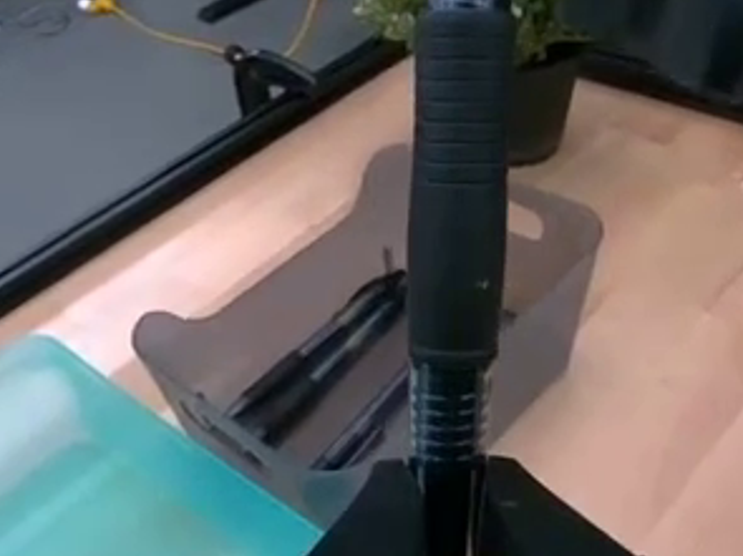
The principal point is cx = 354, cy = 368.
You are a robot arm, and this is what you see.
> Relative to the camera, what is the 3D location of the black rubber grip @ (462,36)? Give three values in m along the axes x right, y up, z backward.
(0.011, 0.033, -0.080)
